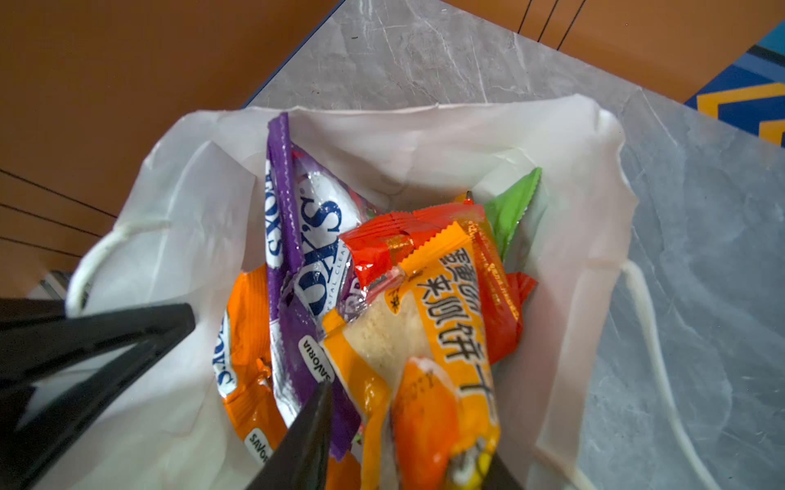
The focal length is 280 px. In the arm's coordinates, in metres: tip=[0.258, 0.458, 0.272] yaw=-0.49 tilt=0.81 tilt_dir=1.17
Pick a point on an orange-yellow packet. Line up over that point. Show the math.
Orange-yellow packet: pixel (421, 322)
Spot straight below the gripper: (380, 394)
Error right in the image: about 0.015 m
Error up in the image: about 0.021 m
Image right, in the arm's axes = (cos(yaw), sin(yaw)) = (cos(-0.49), sin(-0.49)) = (0.882, -0.471)
Image up, in the arm's axes = (-sin(yaw), cos(yaw)) = (0.471, 0.882)
Move = error right * image right + error up * image up = 0.015 * (0.882, -0.471) + 0.021 * (0.471, 0.882) = (0.023, 0.011) m
Goal = tip + move = (0.258, 0.458) + (0.023, 0.011) = (0.281, 0.469) m
Length of the move = sqrt(0.023^2 + 0.011^2) = 0.025 m
Lined up to begin with (within 0.02 m)? 0.025 >= 0.02, so no
